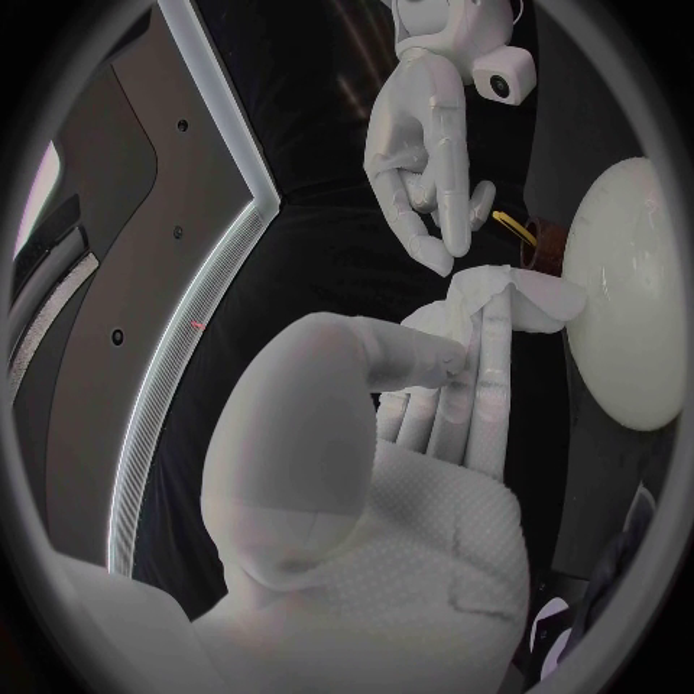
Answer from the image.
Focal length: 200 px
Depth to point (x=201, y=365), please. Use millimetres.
In camera coordinates, point (x=201, y=365) has a depth of 1029 mm.
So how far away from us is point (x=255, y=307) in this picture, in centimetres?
The range from the camera to point (x=255, y=307) is 101.9 cm.
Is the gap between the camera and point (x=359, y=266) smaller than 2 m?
Yes
